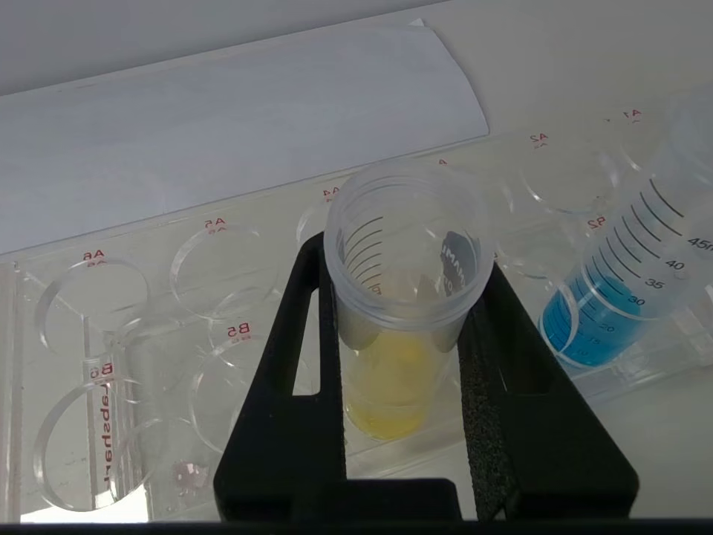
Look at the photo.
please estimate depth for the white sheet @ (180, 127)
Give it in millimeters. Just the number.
257
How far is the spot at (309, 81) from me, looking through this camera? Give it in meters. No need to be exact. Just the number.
0.27
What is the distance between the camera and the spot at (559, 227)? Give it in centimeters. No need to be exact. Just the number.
22
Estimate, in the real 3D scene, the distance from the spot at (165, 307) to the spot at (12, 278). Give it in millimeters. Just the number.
76
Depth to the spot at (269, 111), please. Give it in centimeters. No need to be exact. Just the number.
26
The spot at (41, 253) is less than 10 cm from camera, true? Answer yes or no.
No.
